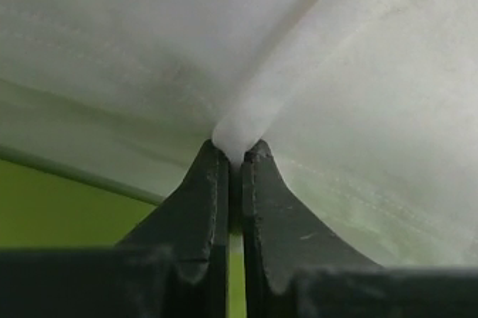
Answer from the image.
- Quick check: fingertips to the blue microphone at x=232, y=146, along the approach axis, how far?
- no blue microphone visible
